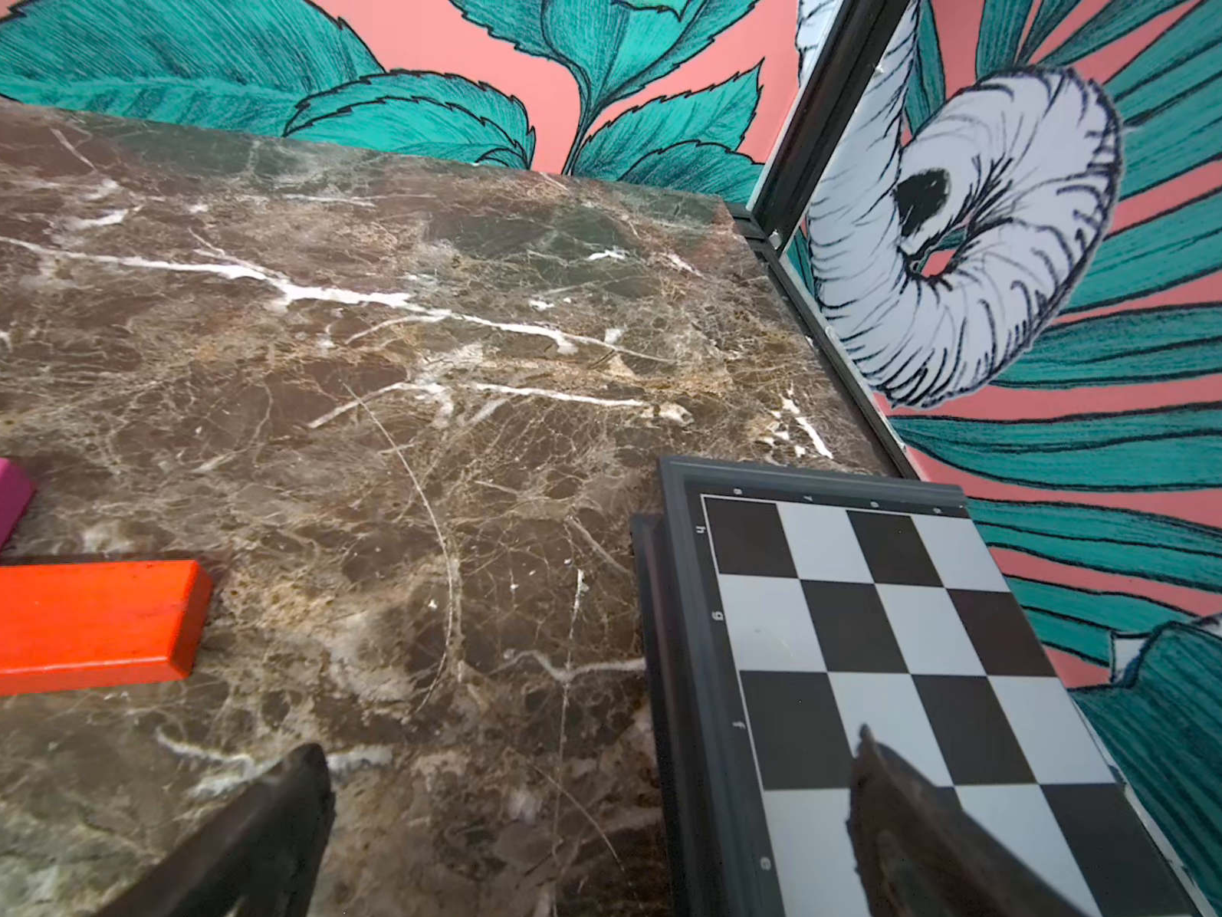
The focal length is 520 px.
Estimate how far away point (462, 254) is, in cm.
29.4
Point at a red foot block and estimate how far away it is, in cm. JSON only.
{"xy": [100, 624], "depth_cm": 13.9}
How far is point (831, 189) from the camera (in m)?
0.415
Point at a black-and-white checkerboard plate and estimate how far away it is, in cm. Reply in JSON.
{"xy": [836, 615], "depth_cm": 16.4}
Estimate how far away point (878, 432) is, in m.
0.307
